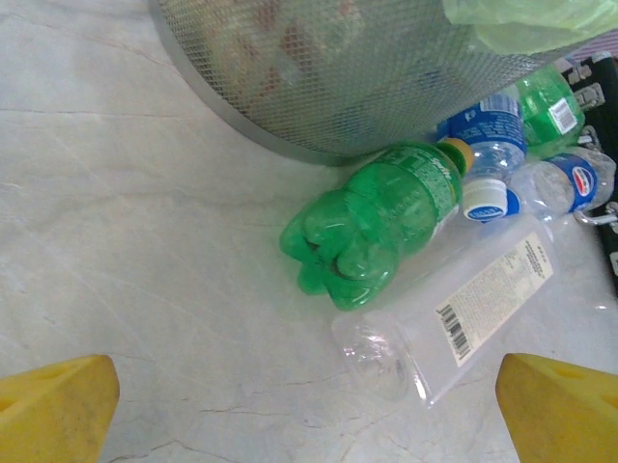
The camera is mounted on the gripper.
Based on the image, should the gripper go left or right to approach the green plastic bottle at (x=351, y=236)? right
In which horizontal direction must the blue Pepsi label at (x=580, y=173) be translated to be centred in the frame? left
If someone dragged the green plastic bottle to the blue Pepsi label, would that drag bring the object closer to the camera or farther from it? farther
